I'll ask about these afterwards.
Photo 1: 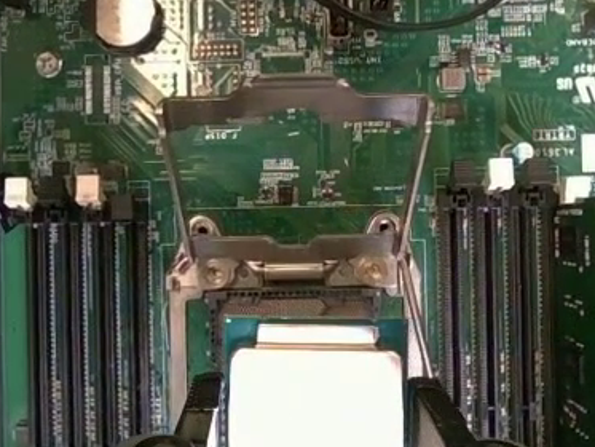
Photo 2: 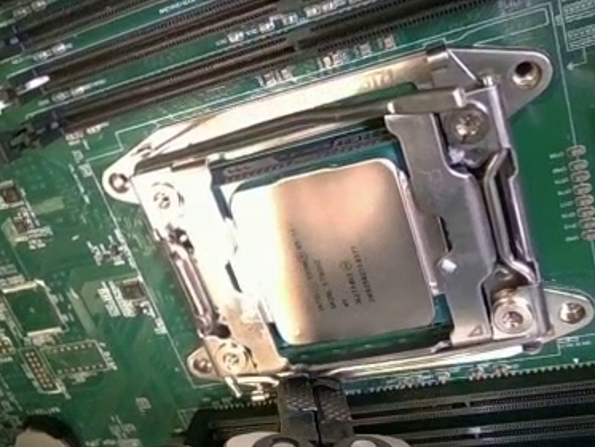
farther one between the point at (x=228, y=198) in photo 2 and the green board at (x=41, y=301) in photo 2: the green board at (x=41, y=301) in photo 2
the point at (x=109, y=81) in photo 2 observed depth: 13.9 cm
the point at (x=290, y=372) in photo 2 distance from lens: 16.0 cm
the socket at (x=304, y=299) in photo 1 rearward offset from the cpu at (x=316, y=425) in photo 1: 4.7 cm
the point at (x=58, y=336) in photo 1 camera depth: 18.7 cm
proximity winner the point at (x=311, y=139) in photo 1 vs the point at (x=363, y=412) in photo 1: the point at (x=363, y=412) in photo 1
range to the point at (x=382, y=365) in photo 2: 15.6 cm
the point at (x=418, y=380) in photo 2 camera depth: 16.2 cm
